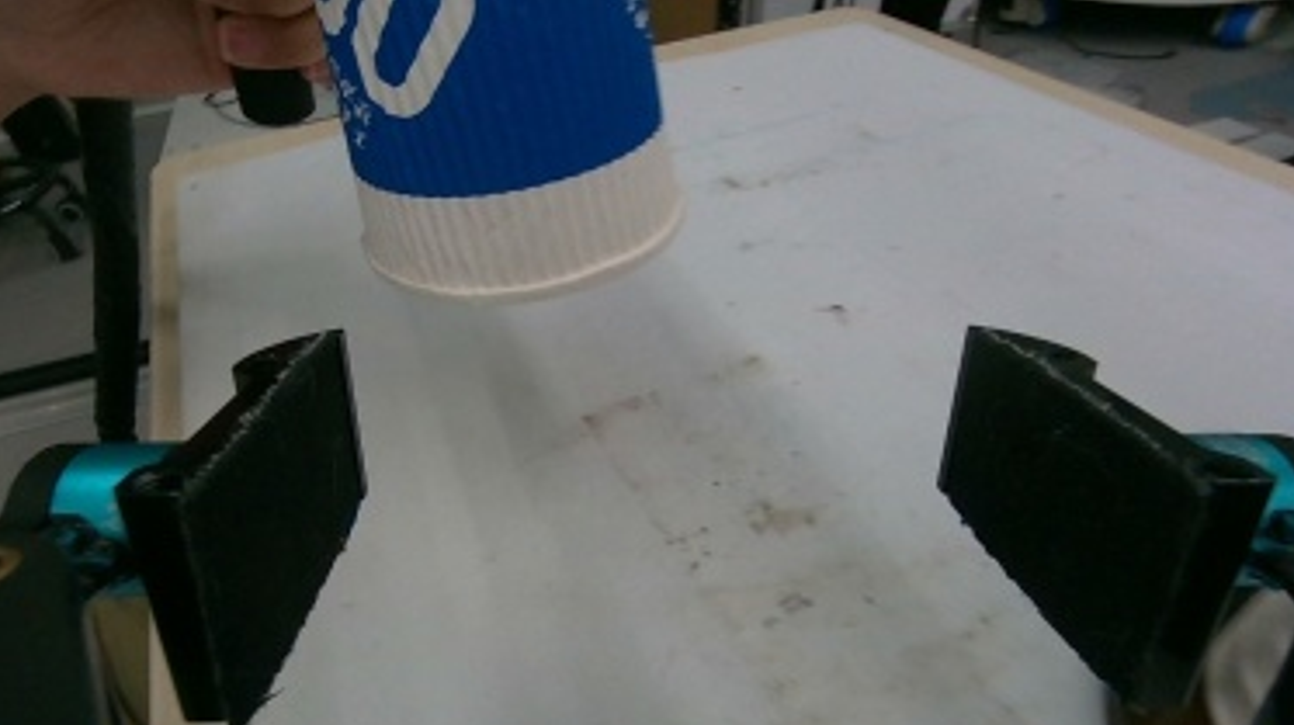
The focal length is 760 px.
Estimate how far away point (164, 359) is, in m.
0.319
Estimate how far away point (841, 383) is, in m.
0.280
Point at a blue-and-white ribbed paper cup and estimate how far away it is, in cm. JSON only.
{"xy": [497, 88], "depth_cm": 13.5}
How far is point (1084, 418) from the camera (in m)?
0.080
